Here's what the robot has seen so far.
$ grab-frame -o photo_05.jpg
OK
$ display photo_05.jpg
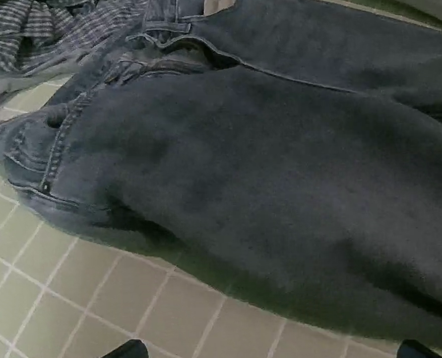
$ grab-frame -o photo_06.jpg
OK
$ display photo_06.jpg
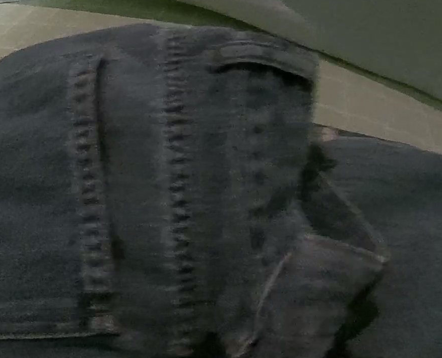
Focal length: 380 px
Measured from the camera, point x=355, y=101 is 31 centimetres away.
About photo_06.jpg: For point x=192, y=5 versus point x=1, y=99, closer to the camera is point x=1, y=99.
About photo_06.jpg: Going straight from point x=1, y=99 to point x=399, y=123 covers 30 centimetres.
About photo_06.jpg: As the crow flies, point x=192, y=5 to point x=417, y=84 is 23 centimetres.
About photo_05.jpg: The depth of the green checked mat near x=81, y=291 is 22 centimetres.
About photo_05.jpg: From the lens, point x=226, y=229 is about 21 centimetres away.
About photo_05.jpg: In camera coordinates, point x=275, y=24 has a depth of 39 centimetres.
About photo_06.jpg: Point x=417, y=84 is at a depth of 33 centimetres.
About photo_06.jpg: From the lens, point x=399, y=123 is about 30 centimetres away.
